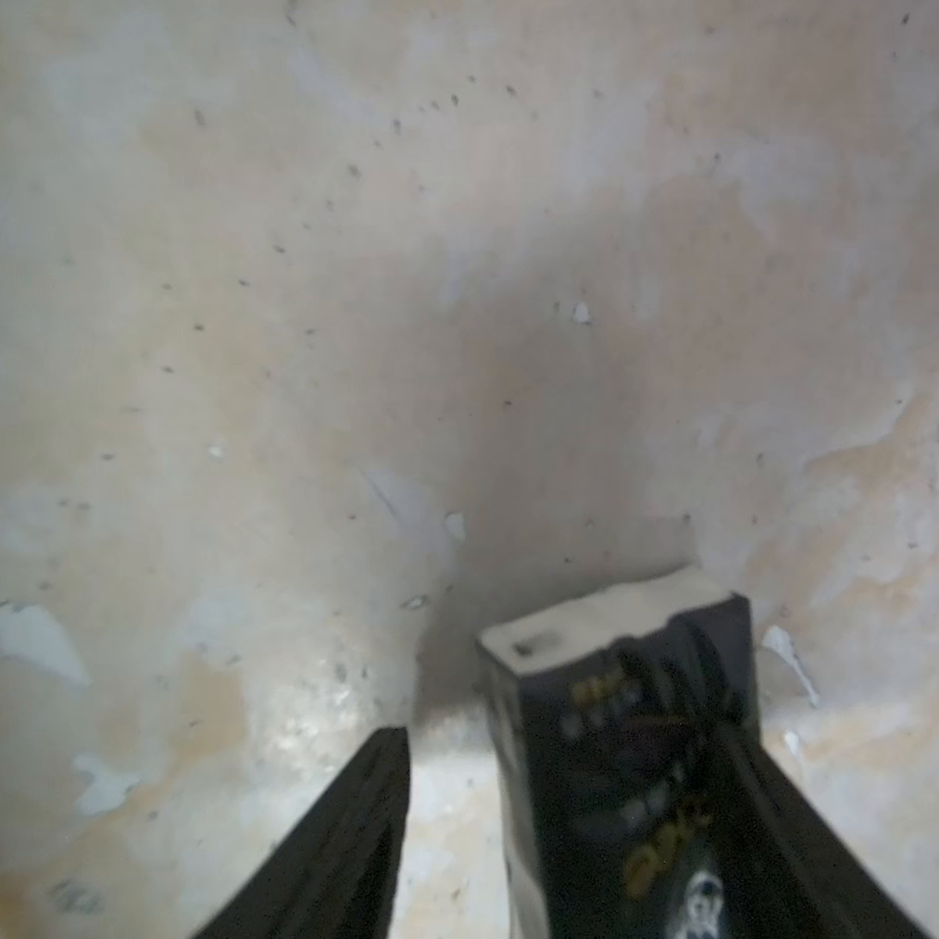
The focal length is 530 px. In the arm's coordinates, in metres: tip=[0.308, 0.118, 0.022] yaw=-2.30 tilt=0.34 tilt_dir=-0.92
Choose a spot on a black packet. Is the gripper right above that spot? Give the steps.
Black packet: at (615, 674)
Where the gripper would land: (539, 760)
Error right in the image ~ 0.010 m
Error up in the image ~ 0.021 m
Image right, in the arm's axes = (cos(yaw), sin(yaw)) = (cos(-2.30), sin(-2.30)) = (-0.666, -0.746)
Image up, in the arm's axes = (-sin(yaw), cos(yaw)) = (0.746, -0.666)
Move = error right * image right + error up * image up = 0.010 * (-0.666, -0.746) + 0.021 * (0.746, -0.666) = (0.009, -0.021) m
Goal = tip + move = (0.308, 0.118) + (0.009, -0.021) = (0.317, 0.097) m
Length of the move = sqrt(0.009**2 + (-0.021)**2) = 0.023 m
Lined up (within 0.02 m)? 0.023 >= 0.02, so no
